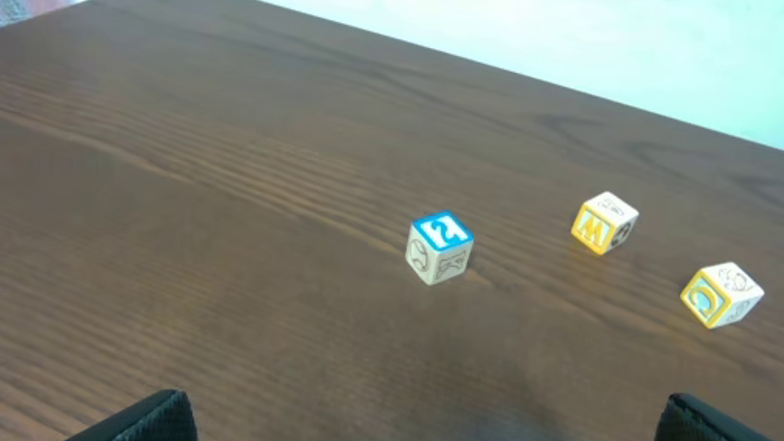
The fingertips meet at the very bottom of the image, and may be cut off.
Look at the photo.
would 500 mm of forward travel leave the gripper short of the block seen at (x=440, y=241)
nope
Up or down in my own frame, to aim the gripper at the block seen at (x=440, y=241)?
Move down.
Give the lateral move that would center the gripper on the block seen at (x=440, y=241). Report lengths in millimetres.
Probably 11 mm right.
